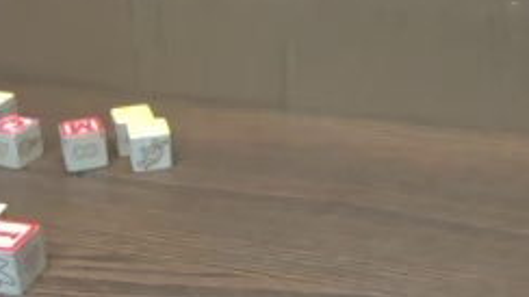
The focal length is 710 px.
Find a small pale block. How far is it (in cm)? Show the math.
Location: (7, 261)
Edges: (7, 220), (7, 293)
Size in pixels = 293 - 220 = 73 px
Physical size ≈ 4.2 cm
Depth = focal length · physical size / size in pixels = 710 · 4.2 / 73 = 40.8 cm
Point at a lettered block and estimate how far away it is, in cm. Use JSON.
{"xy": [14, 137], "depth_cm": 52.9}
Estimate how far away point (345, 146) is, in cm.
59.6
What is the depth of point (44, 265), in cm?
42.6
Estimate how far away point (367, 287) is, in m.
0.42
